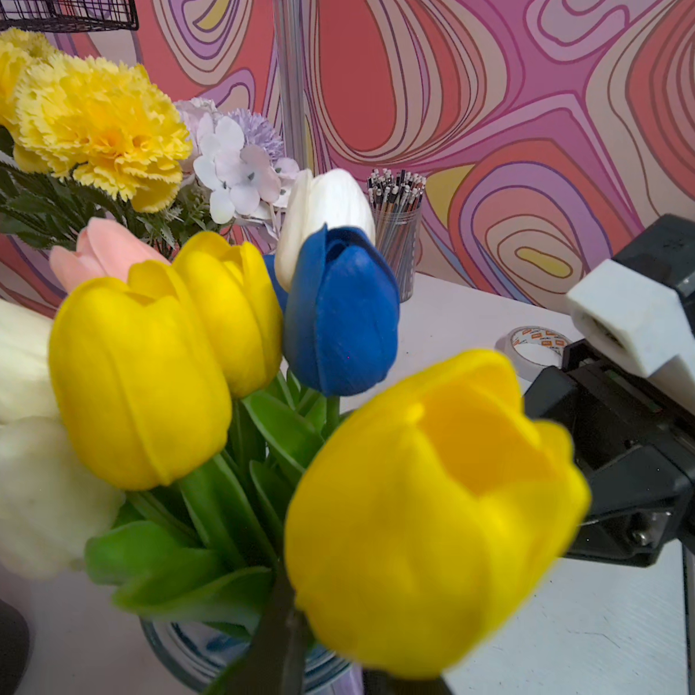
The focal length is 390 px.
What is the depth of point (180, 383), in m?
0.080
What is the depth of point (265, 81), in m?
0.722
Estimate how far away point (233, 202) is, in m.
0.259
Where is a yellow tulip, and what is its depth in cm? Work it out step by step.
Location: (139, 384)
Endpoints: (96, 279), (175, 479)
Size in pixels = sqrt((175 - 96)^2 + (479 - 279)^2) = 215 px
True size ≈ 4.1 cm
Depth = focal length * true size / size in pixels = 390 * 4.1 / 215 = 7.4 cm
